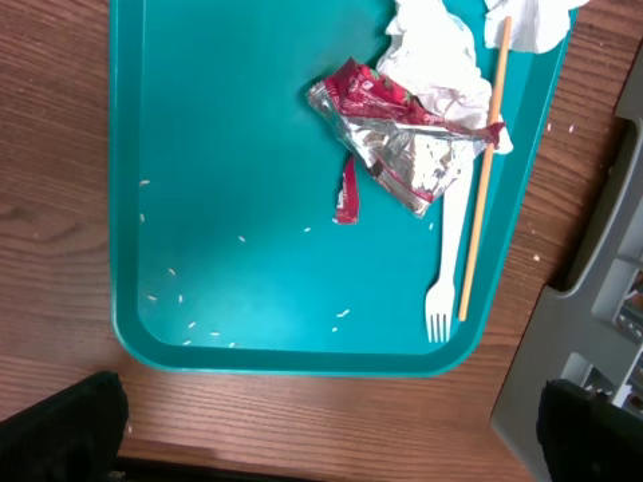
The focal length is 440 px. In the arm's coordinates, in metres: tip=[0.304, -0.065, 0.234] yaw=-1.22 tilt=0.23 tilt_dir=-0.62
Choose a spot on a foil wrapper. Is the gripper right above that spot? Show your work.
Foil wrapper: at (414, 147)
Going straight down, the gripper lands at: (270, 184)
Error right in the image ≈ 0.097 m
Error up in the image ≈ 0.029 m
Image right, in the arm's axes = (cos(yaw), sin(yaw)) = (cos(-1.22), sin(-1.22)) = (0.344, -0.939)
Image up, in the arm's axes = (-sin(yaw), cos(yaw)) = (0.939, 0.344)
Move = error right · image right + error up · image up = 0.097 · (0.344, -0.939) + 0.029 · (0.939, 0.344) = (0.061, -0.081) m
Target = tip + move = (0.304, -0.065) + (0.061, -0.081) = (0.365, -0.146) m
Length of the move = √(0.061² + (-0.081)²) = 0.101 m
Lined up (within 0.02 m)? 0.101 ≥ 0.02, so no
